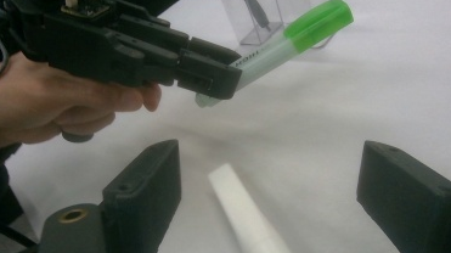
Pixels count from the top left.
The true width of the green-capped highlighter at 328,17 is 1.7 cm.
Measured along its longest side, the green-capped highlighter at 328,17 is about 7.9 cm.
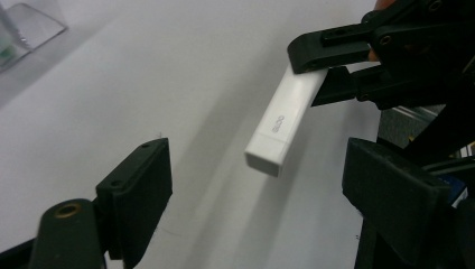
The true width of the white marker at 299,86 is 1.8 cm.
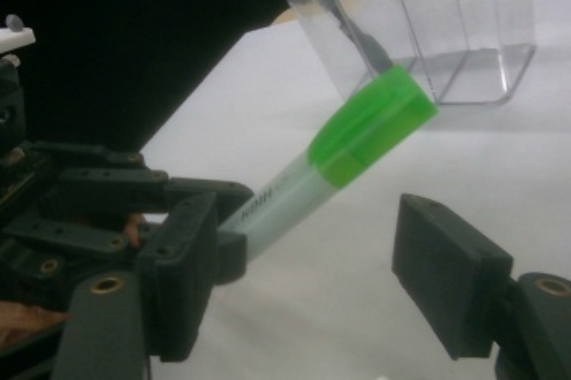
The true width of the green highlighter at 390,107 is 1.9 cm.
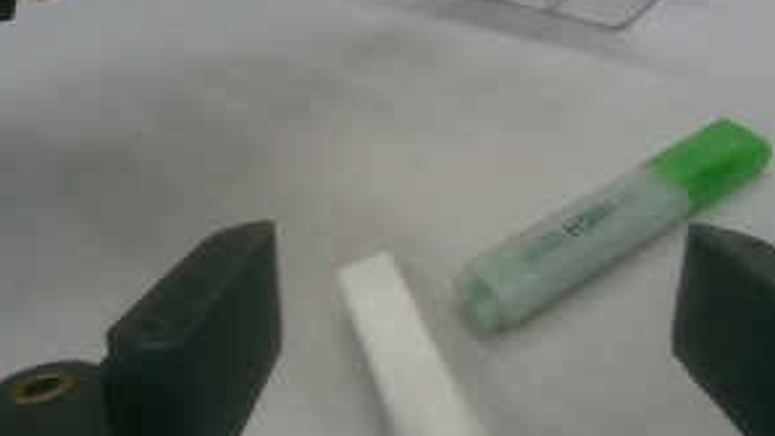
The true width of the green cap at 713,161 is 2.3 cm.
